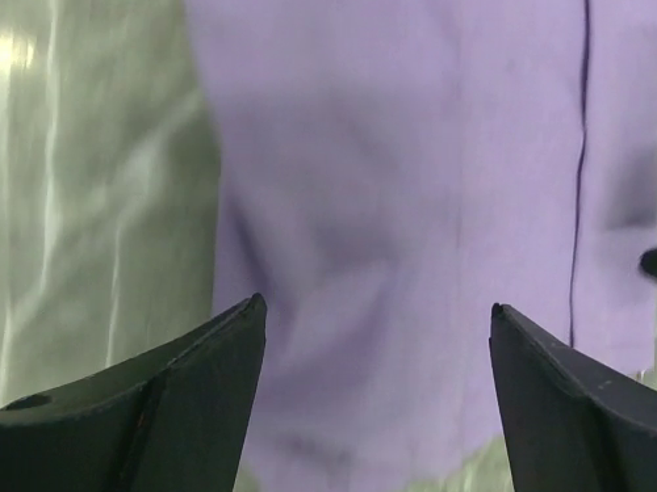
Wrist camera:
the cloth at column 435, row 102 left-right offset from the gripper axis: right: 21 mm
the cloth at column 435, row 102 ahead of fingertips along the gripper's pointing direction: 111 mm
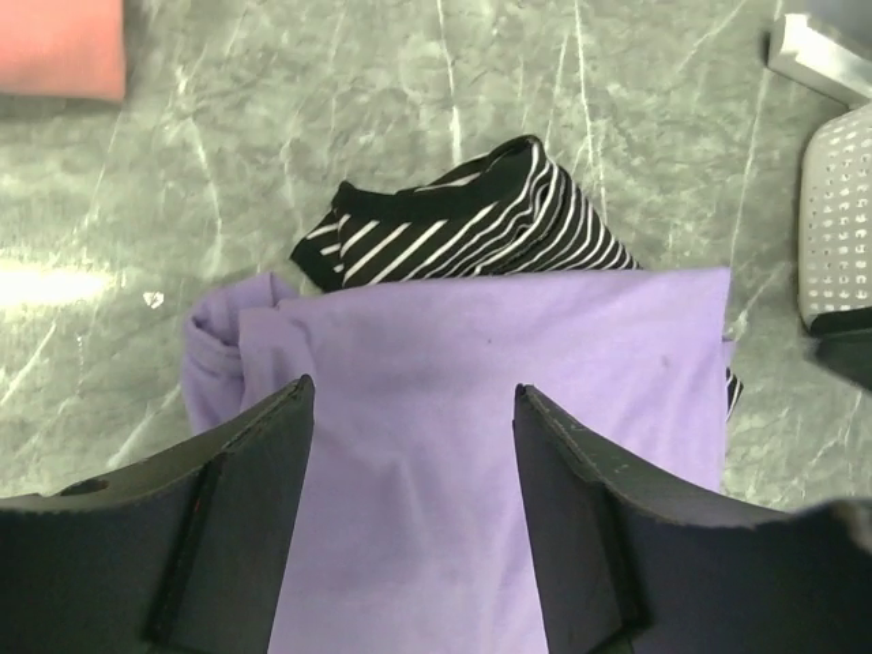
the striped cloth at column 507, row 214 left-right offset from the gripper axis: right: 36 mm
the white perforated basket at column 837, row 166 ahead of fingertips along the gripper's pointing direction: 287 mm
